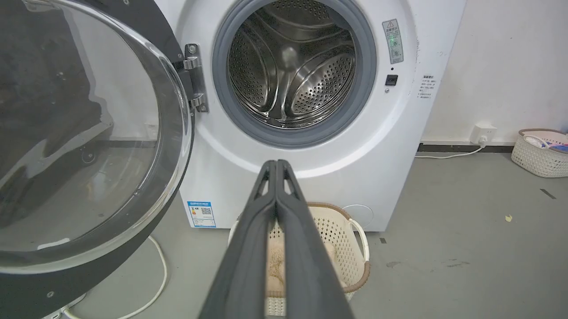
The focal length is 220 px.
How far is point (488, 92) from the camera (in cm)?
96.3
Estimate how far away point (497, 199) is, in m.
0.822
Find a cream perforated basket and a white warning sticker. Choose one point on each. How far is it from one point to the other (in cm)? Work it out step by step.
Cream perforated basket: pixel (334, 220), depth ≈ 59.8 cm
White warning sticker: pixel (389, 25), depth ≈ 39.9 cm
Difference in the image plane ≈ 43.2 cm
Depth difference = 59.8 - 39.9 = 19.9 cm
Straight-line distance = √(difference in the image plane² + depth difference²) = √(43.2² + 19.9²) = 47.6 cm
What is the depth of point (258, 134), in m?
0.530
